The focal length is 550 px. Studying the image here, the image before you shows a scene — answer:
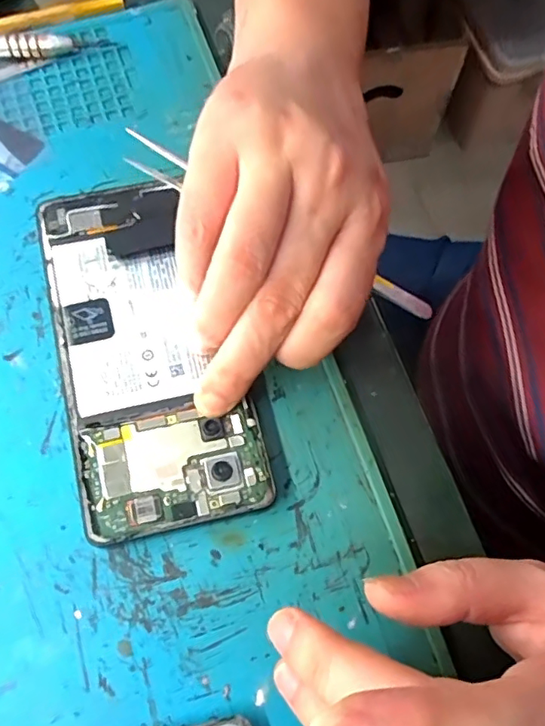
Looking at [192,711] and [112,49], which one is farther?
[112,49]

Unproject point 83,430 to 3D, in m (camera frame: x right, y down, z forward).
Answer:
(-0.076, 0.030, 0.220)

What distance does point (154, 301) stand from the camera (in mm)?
247

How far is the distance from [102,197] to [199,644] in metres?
0.201

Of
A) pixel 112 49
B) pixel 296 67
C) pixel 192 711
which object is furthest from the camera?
pixel 112 49

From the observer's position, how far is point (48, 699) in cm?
17.8

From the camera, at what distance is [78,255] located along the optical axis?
0.838ft

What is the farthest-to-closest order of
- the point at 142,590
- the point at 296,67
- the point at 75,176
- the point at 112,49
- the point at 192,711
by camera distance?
the point at 112,49 → the point at 75,176 → the point at 296,67 → the point at 142,590 → the point at 192,711

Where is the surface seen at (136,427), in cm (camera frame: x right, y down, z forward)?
(-5.6, 3.0, 22.2)

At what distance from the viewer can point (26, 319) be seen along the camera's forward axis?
251 millimetres

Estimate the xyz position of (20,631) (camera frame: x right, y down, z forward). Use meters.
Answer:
(-0.094, 0.102, 0.189)

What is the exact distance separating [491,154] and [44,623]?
1334 millimetres

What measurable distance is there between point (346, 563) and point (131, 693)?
0.093 meters

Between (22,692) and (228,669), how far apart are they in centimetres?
7.4

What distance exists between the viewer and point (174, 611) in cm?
19.5

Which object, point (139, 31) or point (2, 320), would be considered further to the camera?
point (139, 31)

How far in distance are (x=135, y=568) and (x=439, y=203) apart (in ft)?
4.098

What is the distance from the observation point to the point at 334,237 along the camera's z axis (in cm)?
20.5

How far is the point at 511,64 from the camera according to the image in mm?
1148

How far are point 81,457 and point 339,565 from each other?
11.1 centimetres

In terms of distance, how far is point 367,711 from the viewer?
0.312ft

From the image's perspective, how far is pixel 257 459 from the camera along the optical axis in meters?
0.218

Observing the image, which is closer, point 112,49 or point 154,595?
point 154,595
